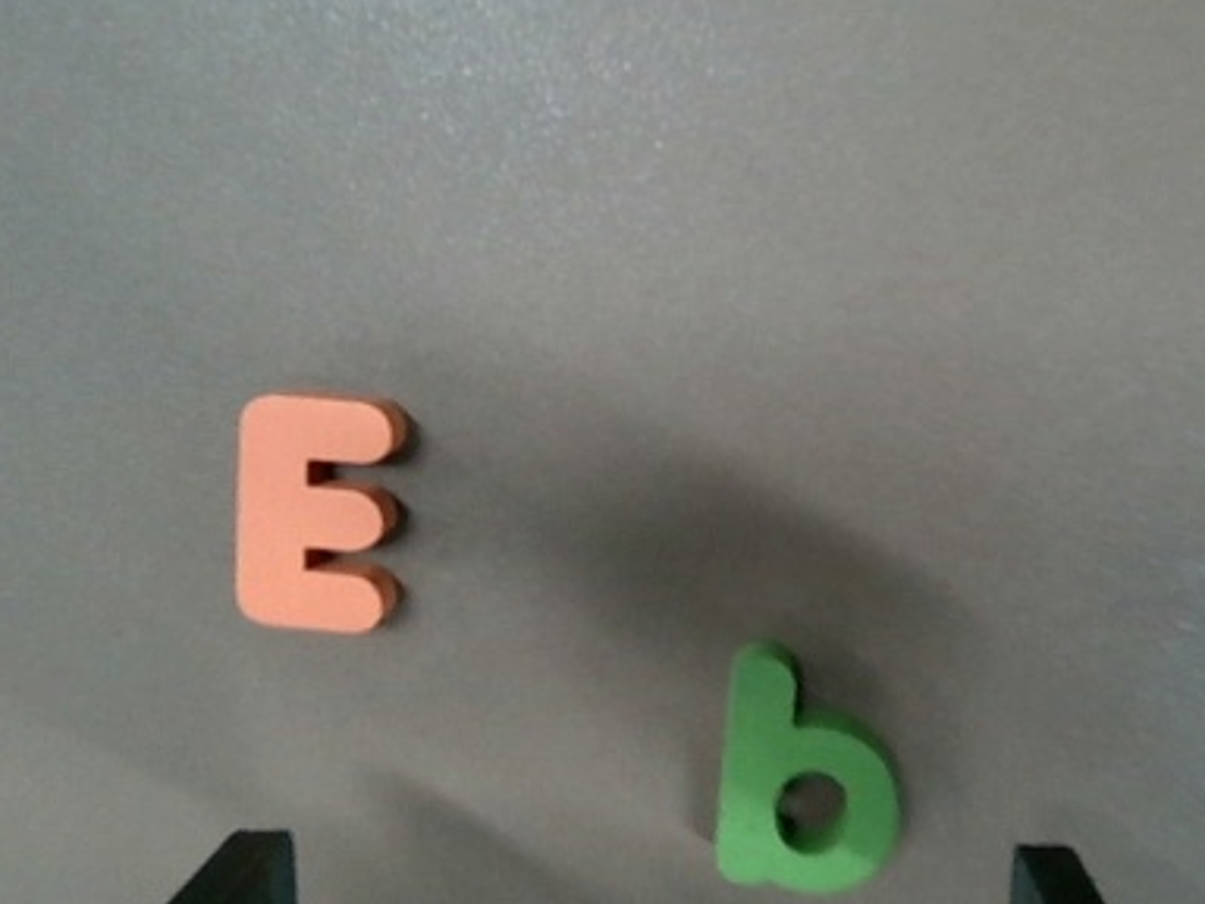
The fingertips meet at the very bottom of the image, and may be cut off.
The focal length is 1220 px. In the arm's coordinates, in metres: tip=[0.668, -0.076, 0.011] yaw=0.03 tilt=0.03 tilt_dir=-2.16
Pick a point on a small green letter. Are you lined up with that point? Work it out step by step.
Small green letter: at (779, 742)
Spot straight below the gripper: (664, 844)
Gap right in the image ≈ 0.018 m
Gap up in the image ≈ 0.018 m
Image right, in the arm's axes = (cos(yaw), sin(yaw)) = (cos(0.03), sin(0.03)) = (1.000, 0.030)
Image up, in the arm's axes = (-sin(yaw), cos(yaw)) = (-0.030, 1.000)
Move = gap right * image right + gap up * image up = 0.018 * (1.000, 0.030) + 0.018 * (-0.030, 1.000) = (0.017, 0.019) m
New position = tip + move = (0.668, -0.076) + (0.017, 0.019) = (0.685, -0.057) m
Distance to move = sqrt(0.017^2 + 0.019^2) = 0.025 m
Lined up (within 0.02 m)? 0.025 >= 0.02, so no
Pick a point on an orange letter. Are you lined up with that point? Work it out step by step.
Orange letter: at (299, 519)
Spot straight below the gripper: (664, 844)
Gap right in the image ≈ -0.048 m
Gap up in the image ≈ 0.051 m
Image right, in the arm's axes = (cos(yaw), sin(yaw)) = (cos(0.03), sin(0.03)) = (1.000, 0.030)
Image up, in the arm's axes = (-sin(yaw), cos(yaw)) = (-0.030, 1.000)
Move = gap right * image right + gap up * image up = -0.048 * (1.000, 0.030) + 0.051 * (-0.030, 1.000) = (-0.050, 0.050) m
New position = tip + move = (0.668, -0.076) + (-0.050, 0.050) = (0.618, -0.026) m
Distance to move = sqrt((-0.050)^2 + 0.050^2) = 0.071 m
Lined up (within 0.02 m)? 0.071 >= 0.02, so no
